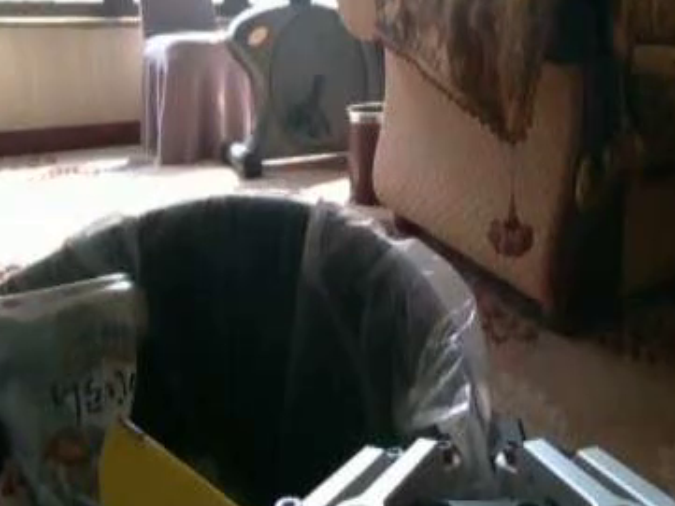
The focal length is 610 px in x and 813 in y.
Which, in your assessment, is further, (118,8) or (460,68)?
(118,8)

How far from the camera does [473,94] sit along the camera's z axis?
3.851 ft

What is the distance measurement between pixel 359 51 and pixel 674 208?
1730 mm

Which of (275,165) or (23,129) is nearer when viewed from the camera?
(275,165)

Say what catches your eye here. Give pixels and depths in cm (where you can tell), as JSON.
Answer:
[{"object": "whitish printed bag", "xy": [51, 404]}, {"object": "bin", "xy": [240, 310], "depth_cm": 27.5}]

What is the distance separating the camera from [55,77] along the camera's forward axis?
3.168 meters

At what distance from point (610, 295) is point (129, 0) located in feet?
9.406

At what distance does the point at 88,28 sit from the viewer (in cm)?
317.5

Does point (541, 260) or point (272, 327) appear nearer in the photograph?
point (272, 327)

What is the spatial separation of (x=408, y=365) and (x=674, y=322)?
131.1 centimetres

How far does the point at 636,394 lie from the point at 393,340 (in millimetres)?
1001

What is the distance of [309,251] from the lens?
0.263m

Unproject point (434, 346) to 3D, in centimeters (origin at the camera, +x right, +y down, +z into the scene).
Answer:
(3.6, 2.6, 22.2)

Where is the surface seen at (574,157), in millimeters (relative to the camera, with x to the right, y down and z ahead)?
(492, -148, 1201)

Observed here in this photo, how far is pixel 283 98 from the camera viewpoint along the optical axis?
2735mm

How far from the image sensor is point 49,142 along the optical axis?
321.0cm

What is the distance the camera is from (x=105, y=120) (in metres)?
3.275

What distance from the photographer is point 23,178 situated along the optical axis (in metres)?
2.775
